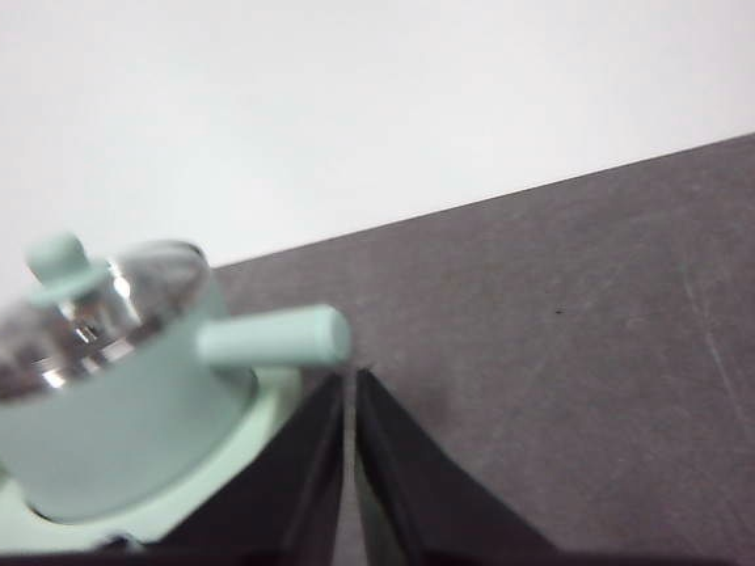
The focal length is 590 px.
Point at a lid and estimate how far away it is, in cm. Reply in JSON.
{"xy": [95, 309], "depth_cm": 33.3}
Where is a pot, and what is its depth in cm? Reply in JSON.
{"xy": [101, 385], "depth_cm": 30.1}
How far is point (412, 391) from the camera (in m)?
0.43
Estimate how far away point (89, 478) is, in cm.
31.6
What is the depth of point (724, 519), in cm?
27.5
